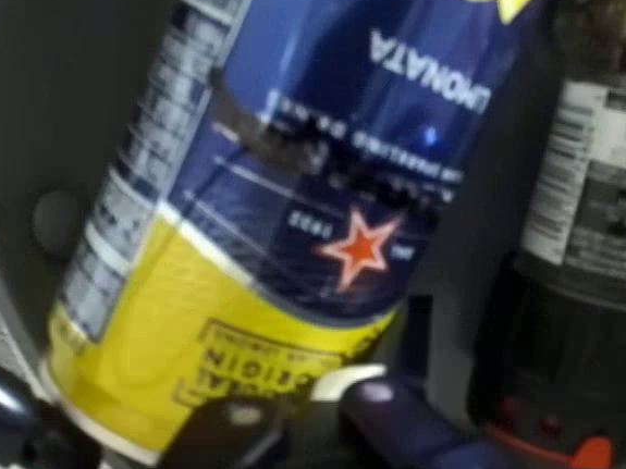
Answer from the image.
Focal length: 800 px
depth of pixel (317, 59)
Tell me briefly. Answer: Somewhere near 11.0 centimeters.
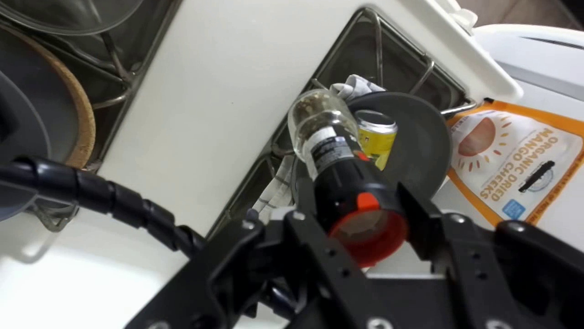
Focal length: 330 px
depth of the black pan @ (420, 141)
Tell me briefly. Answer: Somewhere near 44.1 centimeters.
